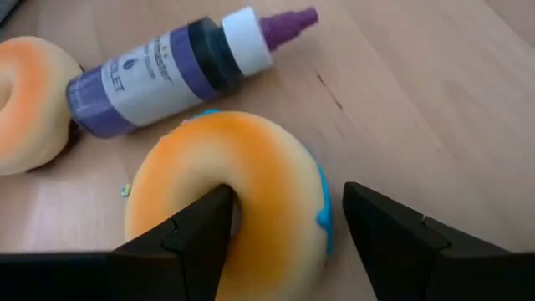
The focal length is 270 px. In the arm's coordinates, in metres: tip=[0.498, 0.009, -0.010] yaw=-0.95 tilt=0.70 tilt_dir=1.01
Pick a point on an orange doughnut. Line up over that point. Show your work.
Orange doughnut: pixel (242, 188)
Where the gripper would land: (292, 195)
Gap right in the image ≈ -0.012 m
Gap up in the image ≈ 0.000 m
Image right, in the arm's axes = (cos(yaw), sin(yaw)) = (cos(-0.95), sin(-0.95)) = (0.582, -0.813)
Image up, in the arm's axes = (-sin(yaw), cos(yaw)) = (0.813, 0.582)
Move = gap right * image right + gap up * image up = -0.012 * (0.582, -0.813) + 0.000 * (0.813, 0.582) = (-0.007, 0.010) m
New position = tip + move = (0.498, 0.009) + (-0.007, 0.010) = (0.491, 0.019) m
Length of the move = sqrt((-0.007)^2 + 0.010^2) = 0.012 m
Lined up before the move (within 0.02 m)? 0.012 < 0.02, so yes
